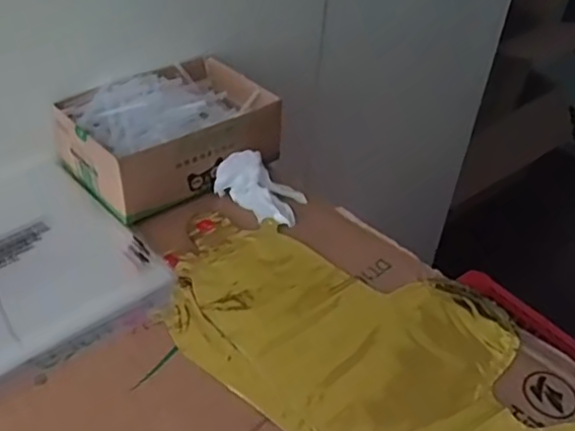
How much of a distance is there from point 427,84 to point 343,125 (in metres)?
0.21

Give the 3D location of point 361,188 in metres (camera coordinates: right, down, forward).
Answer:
(0.168, -0.063, 1.465)

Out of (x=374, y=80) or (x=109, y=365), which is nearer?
(x=109, y=365)

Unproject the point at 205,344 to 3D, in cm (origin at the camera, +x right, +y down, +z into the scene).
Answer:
(-6.1, 9.6, 48.1)

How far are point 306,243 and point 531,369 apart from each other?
203 mm

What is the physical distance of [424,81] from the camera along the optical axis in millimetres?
1269

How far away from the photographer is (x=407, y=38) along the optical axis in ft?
4.04

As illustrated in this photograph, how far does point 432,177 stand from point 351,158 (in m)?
0.18

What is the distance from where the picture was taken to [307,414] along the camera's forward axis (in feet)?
1.45

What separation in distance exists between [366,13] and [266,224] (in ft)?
2.62

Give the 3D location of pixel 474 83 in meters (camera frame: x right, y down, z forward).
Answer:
(0.355, -0.251, 1.230)

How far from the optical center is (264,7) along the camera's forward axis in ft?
2.72

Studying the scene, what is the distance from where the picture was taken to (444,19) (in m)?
1.17

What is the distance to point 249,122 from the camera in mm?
602

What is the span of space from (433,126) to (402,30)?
20.9 centimetres

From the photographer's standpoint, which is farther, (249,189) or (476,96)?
(476,96)

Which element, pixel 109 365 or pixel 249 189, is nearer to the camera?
pixel 109 365

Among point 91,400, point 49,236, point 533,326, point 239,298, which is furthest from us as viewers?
point 533,326

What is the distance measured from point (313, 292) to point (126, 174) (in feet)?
0.61

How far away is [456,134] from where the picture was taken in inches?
51.34

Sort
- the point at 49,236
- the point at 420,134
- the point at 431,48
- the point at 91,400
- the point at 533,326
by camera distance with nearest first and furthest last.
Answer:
the point at 91,400
the point at 49,236
the point at 533,326
the point at 431,48
the point at 420,134

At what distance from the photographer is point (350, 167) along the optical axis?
4.778 ft

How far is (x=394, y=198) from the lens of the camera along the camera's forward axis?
144.7 cm
